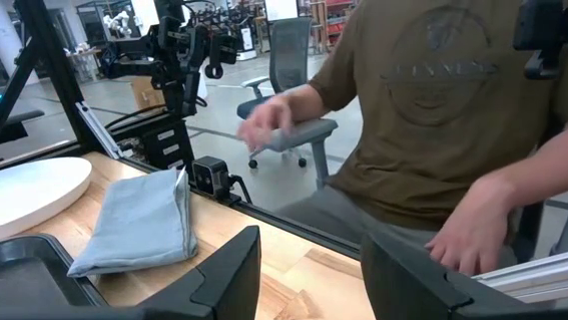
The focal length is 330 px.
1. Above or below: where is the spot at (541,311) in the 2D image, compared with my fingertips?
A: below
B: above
A
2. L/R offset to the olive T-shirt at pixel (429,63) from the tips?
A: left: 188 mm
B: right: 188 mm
B
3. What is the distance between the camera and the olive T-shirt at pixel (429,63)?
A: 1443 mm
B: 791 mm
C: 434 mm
C
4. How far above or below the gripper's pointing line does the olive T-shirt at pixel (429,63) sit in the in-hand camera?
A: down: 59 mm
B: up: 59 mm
B
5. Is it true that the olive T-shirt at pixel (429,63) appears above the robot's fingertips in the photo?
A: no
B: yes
B
